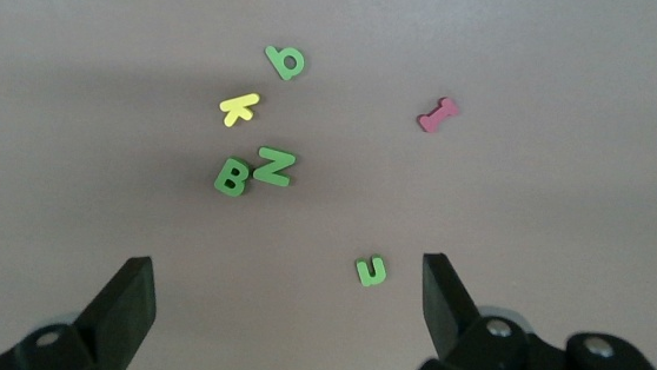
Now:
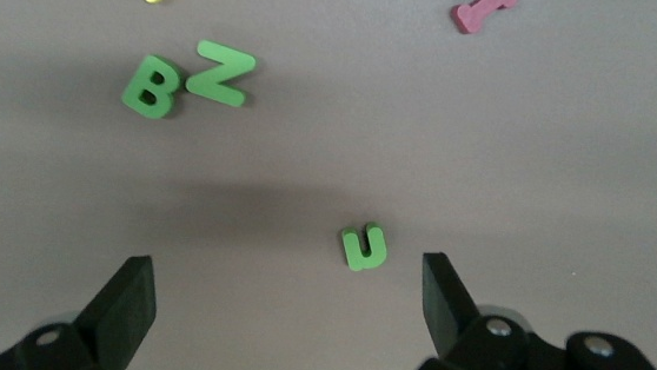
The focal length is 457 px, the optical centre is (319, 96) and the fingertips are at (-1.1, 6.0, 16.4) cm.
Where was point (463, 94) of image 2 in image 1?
[429, 169]
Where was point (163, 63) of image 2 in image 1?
[238, 162]
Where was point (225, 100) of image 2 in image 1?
[277, 183]
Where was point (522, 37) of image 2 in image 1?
[465, 131]
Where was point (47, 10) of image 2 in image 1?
[166, 134]
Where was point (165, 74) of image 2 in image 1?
[240, 169]
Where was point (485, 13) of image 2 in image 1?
[439, 119]
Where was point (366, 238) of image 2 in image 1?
[371, 264]
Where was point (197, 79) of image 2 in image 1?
[259, 171]
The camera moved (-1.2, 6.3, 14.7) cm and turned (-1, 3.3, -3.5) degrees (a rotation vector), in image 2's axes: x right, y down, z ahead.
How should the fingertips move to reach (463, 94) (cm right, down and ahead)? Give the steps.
In image 1: (429, 169)
Lens distortion: small
Corrected for the turn = (429, 169) rotated by (1, -3.3, 3.5) degrees = (397, 166)
Disparity in y = 166 - 94 = 72 px
Pixels from centre = 166 - 96 = 70 px
Depth = (focal length * move down - pixels from centre * move ahead) / disparity = (457 * 6.3 - 70 * 14.7) / 72 = (2879.1 - 1029) / 72 = 1850.1 / 72 = 25.7 cm
Right of the camera = (x - centre x) * depth / focal length = (463 - 319) * 25.7 / 457 = 8.1 cm
Down from the camera = (y - centre y) * depth / focal length = (94 - 96) * 25.7 / 457 = -0.1 cm
From the fingertips = (right, down, depth) - fingertips = (8.1, -0.1, 25.7) - (-1.1, 6.0, 16.4) = (9.2, -6.1, 9.3) cm
Between the fingers? no
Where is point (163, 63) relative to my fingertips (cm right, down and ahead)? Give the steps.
In image 1: (238, 162)
Lens distortion: small
Corrected for the turn = (238, 162) rotated by (1, -3.3, 3.5) degrees = (207, 149)
Disparity in y = 149 - 63 = 86 px
Pixels from centre = 149 - 96 = 53 px
Depth = (focal length * move down - pixels from centre * move ahead) / disparity = (457 * 6.3 - 53 * 14.7) / 86 = (2879.1 - 779.1) / 86 = 2100 / 86 = 24.4 cm
Right of the camera = (x - centre x) * depth / focal length = (163 - 319) * 24.4 / 457 = -8.3 cm
Down from the camera = (y - centre y) * depth / focal length = (63 - 96) * 24.4 / 457 = -1.8 cm
From the fingertips = (right, down, depth) - fingertips = (-8.3, -1.8, 24.4) - (-1.1, 6.0, 16.4) = (-7.2, -7.8, 8.0) cm
Between the fingers? no
